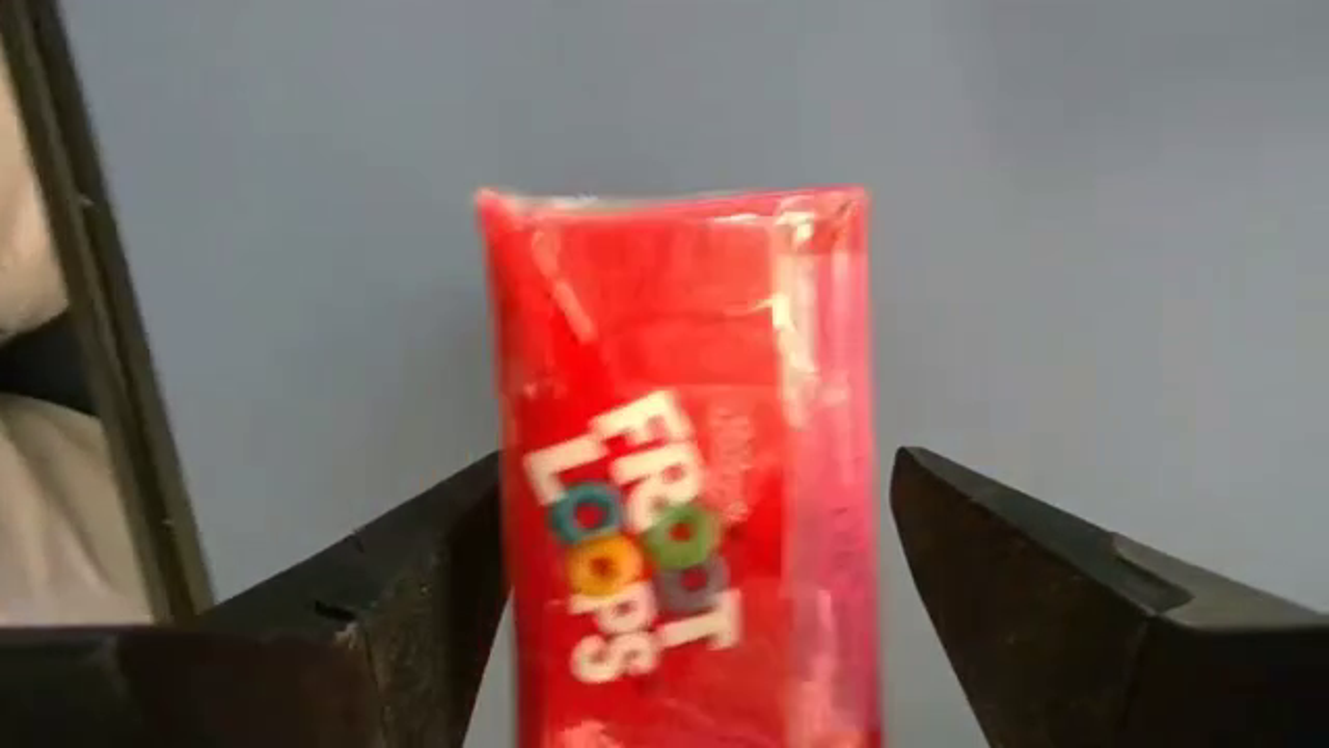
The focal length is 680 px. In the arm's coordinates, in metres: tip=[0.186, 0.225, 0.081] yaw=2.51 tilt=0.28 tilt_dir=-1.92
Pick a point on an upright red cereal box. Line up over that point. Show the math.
Upright red cereal box: at (675, 458)
Going straight down, the gripper lands at: (723, 484)
Error right in the image ~ -0.006 m
Error up in the image ~ 0.013 m
Image right, in the arm's axes = (cos(yaw), sin(yaw)) = (cos(2.51), sin(2.51)) = (-0.807, 0.590)
Image up, in the arm's axes = (-sin(yaw), cos(yaw)) = (-0.590, -0.807)
Move = error right * image right + error up * image up = -0.006 * (-0.807, 0.590) + 0.013 * (-0.590, -0.807) = (-0.003, -0.014) m
New position = tip + move = (0.186, 0.225) + (-0.003, -0.014) = (0.183, 0.211) m
Length of the move = sqrt((-0.003)**2 + (-0.014)**2) = 0.014 m
Lined up before the move (within 0.02 m)? 0.014 < 0.02, so yes
